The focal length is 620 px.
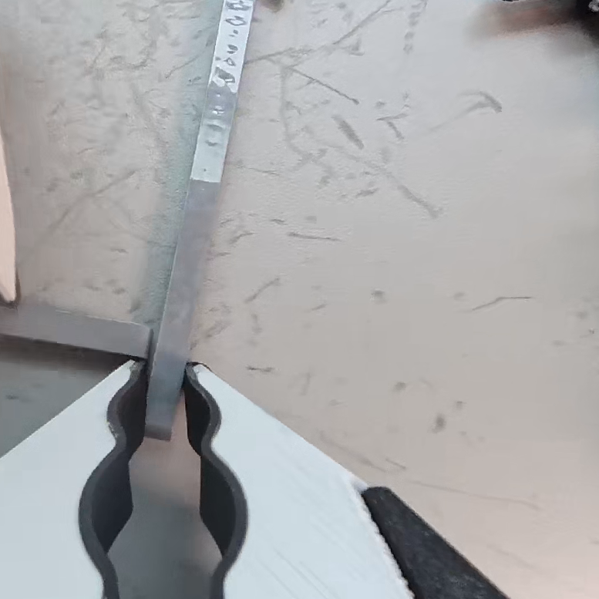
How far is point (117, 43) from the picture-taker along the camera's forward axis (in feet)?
0.567

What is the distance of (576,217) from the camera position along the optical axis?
0.611 feet

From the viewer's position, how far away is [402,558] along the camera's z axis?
0.272 ft

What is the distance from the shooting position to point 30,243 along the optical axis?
153mm

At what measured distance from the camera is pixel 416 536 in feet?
0.287

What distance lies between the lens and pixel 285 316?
0.532 feet

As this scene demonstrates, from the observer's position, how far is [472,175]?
0.184 metres

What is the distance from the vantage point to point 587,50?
7.88 inches
